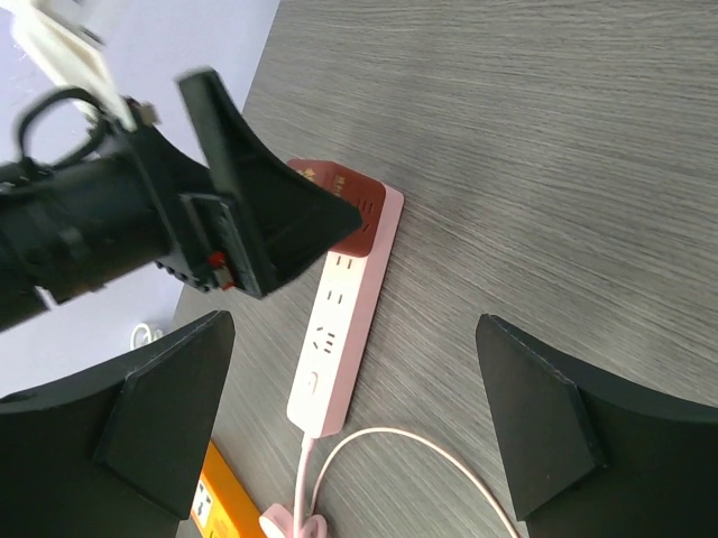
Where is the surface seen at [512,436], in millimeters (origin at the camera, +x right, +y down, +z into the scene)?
(39, 43, 113)

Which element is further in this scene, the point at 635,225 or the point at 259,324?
the point at 259,324

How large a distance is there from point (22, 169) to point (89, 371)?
13.9cm

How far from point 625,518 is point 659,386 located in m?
0.174

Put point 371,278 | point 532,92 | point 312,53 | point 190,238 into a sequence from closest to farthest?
1. point 190,238
2. point 532,92
3. point 371,278
4. point 312,53

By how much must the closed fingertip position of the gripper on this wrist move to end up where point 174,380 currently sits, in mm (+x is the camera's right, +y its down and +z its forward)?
(-41, 9, -46)

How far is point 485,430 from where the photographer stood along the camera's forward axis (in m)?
0.270

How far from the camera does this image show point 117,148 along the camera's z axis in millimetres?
196

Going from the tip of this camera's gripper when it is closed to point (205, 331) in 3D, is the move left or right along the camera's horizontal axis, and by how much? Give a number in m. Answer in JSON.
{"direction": "left", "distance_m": 0.041}

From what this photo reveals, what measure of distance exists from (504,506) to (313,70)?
426mm

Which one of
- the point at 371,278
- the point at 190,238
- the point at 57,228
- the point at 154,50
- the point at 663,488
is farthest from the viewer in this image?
the point at 154,50

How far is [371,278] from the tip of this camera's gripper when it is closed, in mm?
183

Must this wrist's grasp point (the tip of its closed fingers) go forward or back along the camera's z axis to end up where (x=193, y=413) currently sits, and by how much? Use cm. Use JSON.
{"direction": "back", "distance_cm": 3.4}

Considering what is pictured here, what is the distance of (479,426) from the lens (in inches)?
10.77

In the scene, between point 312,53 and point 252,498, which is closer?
point 252,498

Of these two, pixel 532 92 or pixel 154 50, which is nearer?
pixel 532 92

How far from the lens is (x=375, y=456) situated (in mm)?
330

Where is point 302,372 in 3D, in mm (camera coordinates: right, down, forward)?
(-47, 84, 353)

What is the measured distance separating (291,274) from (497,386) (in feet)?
0.397

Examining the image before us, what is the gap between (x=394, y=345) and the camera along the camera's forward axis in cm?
33.2

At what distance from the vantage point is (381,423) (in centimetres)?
33.0

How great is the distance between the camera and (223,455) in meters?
0.484

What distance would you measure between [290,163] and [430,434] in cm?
21.1

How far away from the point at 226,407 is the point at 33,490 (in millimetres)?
462

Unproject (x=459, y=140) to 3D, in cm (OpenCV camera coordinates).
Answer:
(7.0, -9.1, 31.3)

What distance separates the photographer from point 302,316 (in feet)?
1.366

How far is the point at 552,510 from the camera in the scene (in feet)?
0.293
